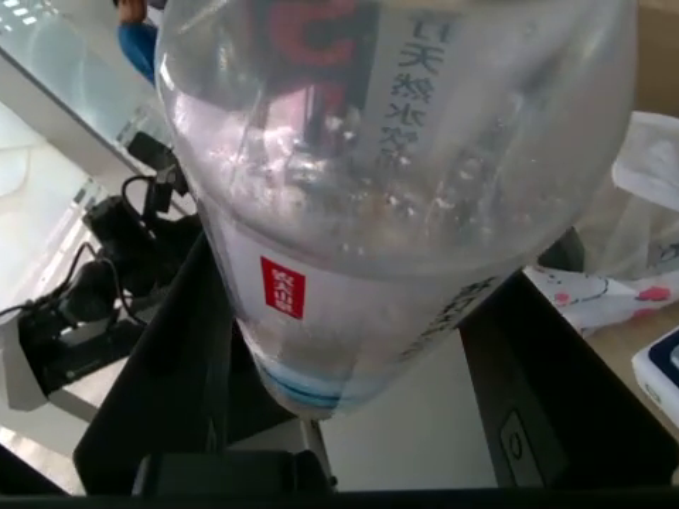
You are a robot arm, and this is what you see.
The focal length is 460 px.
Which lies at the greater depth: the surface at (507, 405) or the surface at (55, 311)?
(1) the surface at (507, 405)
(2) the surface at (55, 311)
2
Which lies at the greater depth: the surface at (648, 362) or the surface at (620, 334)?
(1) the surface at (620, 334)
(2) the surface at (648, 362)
1
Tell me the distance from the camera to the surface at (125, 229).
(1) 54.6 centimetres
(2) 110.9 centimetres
1
